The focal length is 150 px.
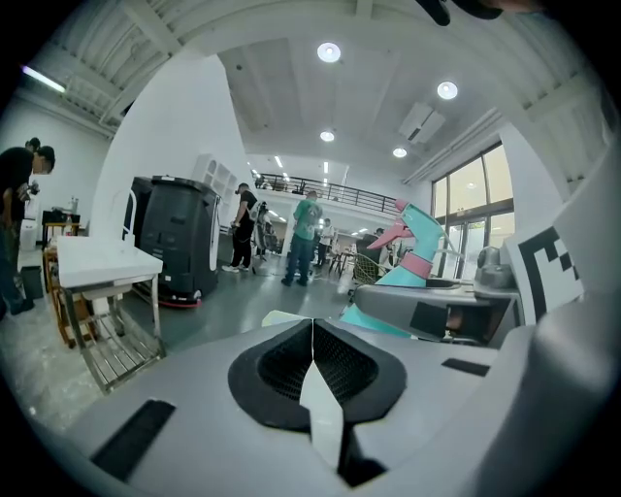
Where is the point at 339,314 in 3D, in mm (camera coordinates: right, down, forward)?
(324, 786, 1607)

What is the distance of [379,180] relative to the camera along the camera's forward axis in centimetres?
582.9

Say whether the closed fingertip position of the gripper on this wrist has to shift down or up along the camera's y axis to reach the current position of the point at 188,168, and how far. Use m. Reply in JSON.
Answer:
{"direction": "up", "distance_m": 1.320}

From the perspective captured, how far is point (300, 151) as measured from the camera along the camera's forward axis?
576.6cm

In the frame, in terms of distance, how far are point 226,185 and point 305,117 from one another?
456.5cm

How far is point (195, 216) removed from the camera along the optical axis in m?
0.940

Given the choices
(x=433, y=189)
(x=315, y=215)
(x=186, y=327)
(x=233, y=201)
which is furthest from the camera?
(x=433, y=189)

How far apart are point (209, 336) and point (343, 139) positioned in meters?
7.028

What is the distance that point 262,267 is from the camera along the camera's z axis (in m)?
3.172

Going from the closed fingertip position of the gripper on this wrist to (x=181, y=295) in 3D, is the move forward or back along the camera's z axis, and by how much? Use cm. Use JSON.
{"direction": "forward", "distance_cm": 78.1}

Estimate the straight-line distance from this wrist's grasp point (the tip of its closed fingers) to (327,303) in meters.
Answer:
1.948

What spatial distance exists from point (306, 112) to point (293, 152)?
5.985ft

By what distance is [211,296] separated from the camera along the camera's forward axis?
49.82 inches

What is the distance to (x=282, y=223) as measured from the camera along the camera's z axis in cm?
648.5

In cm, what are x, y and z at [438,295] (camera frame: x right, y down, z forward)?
(8.3, 3.2, 7.6)

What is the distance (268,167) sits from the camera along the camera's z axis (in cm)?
681.4

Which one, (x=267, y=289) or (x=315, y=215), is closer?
(x=267, y=289)

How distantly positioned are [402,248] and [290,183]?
5580mm

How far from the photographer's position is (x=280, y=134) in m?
5.416

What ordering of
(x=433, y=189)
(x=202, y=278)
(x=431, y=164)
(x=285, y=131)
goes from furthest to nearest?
1. (x=285, y=131)
2. (x=433, y=189)
3. (x=431, y=164)
4. (x=202, y=278)

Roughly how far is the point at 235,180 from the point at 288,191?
12.347ft

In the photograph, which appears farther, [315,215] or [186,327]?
[315,215]

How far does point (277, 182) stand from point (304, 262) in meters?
5.188

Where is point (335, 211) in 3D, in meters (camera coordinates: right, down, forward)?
(0.984, -1.514, 5.900)

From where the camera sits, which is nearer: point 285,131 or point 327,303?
point 327,303

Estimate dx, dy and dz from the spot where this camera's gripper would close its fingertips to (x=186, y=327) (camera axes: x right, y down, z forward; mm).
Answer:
(-851, 488, 631)

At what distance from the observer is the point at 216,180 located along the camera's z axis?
7.374 feet
